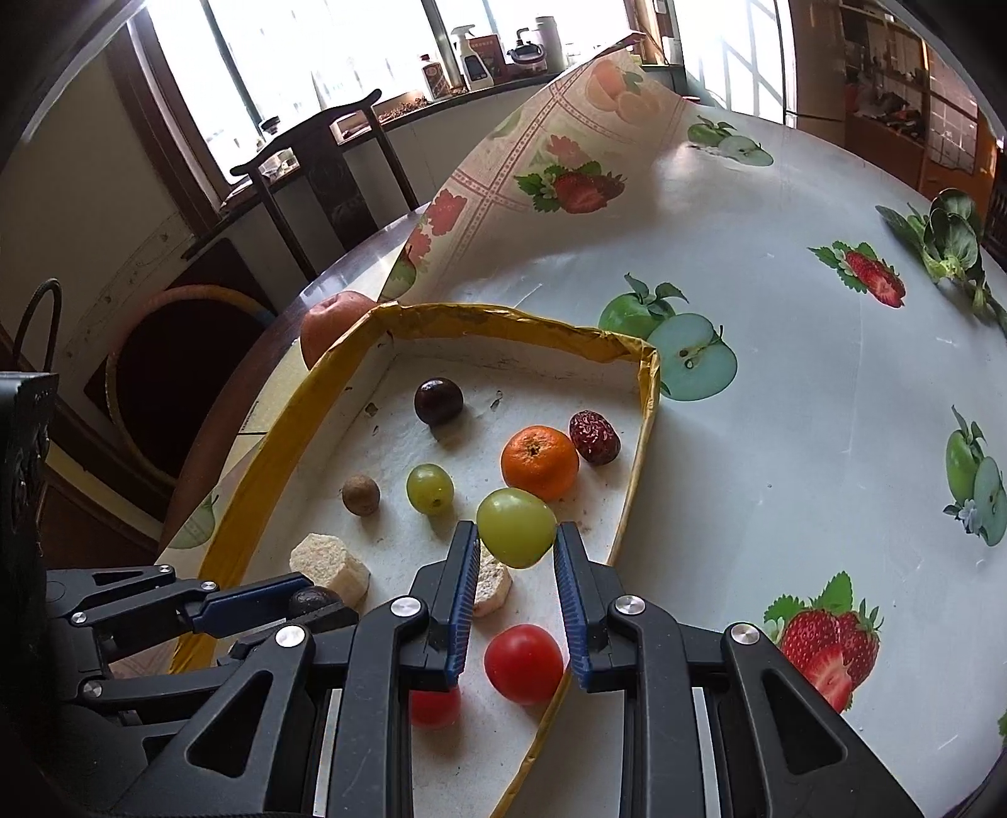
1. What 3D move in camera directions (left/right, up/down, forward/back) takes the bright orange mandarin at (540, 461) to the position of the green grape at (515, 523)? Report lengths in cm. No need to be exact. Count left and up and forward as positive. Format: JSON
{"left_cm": 1, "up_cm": -1, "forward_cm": -6}
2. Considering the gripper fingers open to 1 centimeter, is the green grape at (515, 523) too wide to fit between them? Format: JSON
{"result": true}
